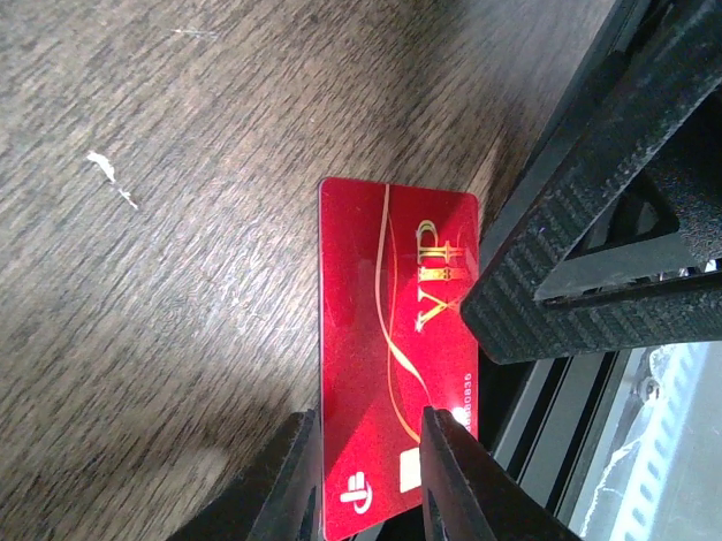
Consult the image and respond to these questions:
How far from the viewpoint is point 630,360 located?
186 mm

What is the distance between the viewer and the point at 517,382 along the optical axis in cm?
14.7

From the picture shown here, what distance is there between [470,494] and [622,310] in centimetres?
4.5

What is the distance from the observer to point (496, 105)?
0.138 m

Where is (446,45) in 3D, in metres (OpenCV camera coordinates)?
(0.024, -0.062, 0.124)

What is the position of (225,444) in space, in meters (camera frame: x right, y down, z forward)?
(-0.027, 0.035, 0.091)

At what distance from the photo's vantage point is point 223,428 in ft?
0.298

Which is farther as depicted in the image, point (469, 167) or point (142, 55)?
point (469, 167)

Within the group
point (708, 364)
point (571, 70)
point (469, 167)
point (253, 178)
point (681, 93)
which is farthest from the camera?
point (708, 364)

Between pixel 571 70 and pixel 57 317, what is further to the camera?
pixel 571 70

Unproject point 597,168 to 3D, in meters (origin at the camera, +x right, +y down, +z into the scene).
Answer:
(0.040, -0.017, 0.075)

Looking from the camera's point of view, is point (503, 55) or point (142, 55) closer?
point (142, 55)

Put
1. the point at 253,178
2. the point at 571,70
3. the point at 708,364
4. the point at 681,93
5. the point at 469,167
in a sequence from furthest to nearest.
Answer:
the point at 708,364 > the point at 571,70 > the point at 469,167 > the point at 253,178 > the point at 681,93

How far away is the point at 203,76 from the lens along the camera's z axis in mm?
87

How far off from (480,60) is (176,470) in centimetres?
13.2

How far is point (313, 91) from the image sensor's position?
0.330ft

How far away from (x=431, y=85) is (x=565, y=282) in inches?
2.53

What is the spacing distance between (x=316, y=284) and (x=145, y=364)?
0.125 ft

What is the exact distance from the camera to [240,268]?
0.092m

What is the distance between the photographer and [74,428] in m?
0.076

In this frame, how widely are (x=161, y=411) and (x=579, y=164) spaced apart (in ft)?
0.285

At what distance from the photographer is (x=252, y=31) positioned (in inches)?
3.63

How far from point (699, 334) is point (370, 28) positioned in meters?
0.096
